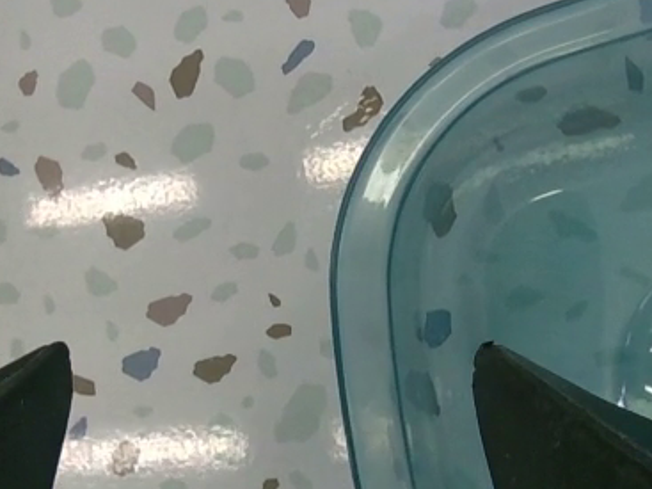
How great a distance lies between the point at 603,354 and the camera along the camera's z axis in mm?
260

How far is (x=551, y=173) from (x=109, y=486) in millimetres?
219

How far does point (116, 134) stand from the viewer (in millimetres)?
288

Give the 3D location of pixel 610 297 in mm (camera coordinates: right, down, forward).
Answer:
(103, 20, 259)

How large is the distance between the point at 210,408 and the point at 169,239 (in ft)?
0.234

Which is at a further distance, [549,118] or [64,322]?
[64,322]

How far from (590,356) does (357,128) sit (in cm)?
12.1

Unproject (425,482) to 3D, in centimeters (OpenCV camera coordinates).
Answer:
(3.8, 9.2, 26.9)

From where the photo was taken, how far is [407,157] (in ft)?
0.635

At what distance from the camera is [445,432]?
268mm

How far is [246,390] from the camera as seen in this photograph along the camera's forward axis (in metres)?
0.280

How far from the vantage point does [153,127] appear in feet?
0.937

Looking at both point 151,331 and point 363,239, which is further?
point 151,331

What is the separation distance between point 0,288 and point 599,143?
9.83 inches

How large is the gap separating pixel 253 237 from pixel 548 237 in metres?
0.112

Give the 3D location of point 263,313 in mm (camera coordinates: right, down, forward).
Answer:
(-25, 28, 279)

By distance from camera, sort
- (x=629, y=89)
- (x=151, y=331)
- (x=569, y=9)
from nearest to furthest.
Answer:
(x=569, y=9)
(x=629, y=89)
(x=151, y=331)

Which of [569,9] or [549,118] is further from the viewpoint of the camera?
[549,118]

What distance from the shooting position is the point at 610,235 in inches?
10.22

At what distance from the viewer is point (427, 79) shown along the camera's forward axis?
19.0cm

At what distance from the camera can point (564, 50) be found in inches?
7.41

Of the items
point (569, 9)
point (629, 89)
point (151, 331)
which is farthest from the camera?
point (151, 331)

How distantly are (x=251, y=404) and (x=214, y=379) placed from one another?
18 mm
